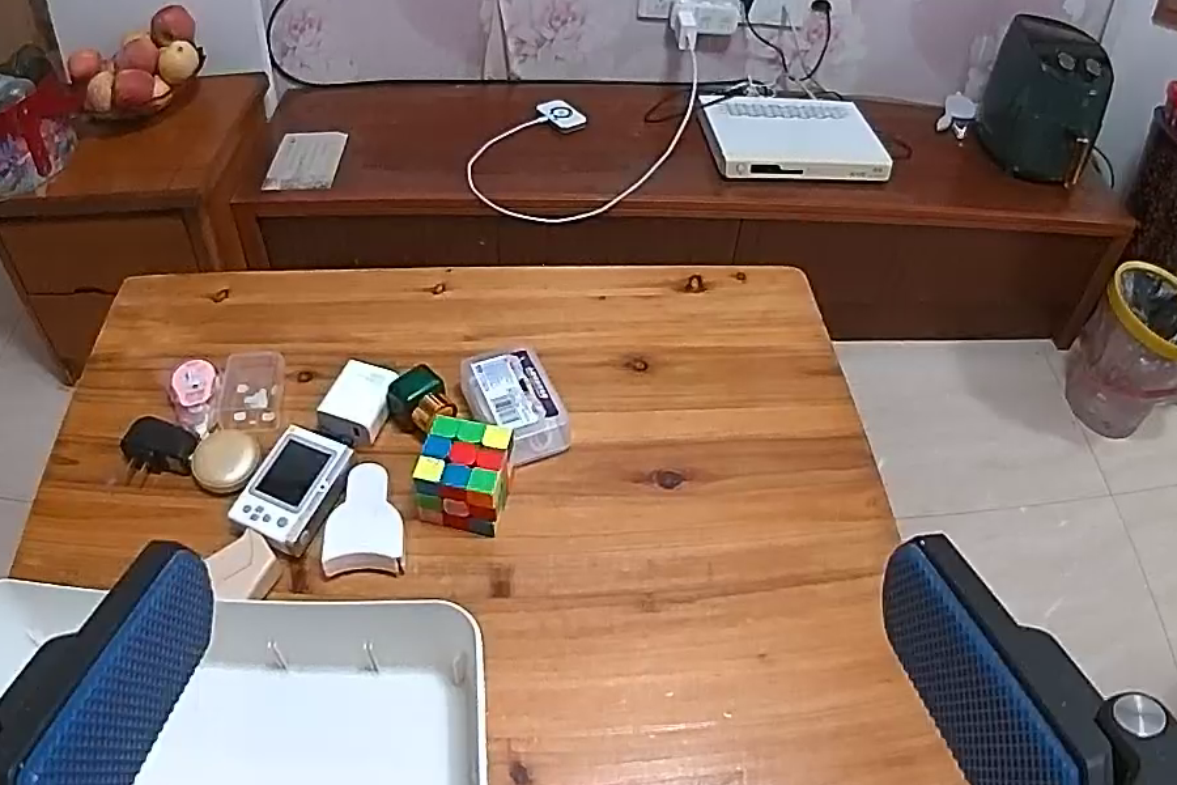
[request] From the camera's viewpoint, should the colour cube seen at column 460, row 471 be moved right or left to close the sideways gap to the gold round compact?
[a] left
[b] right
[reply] a
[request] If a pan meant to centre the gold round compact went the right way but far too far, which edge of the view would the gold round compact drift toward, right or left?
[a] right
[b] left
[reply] a
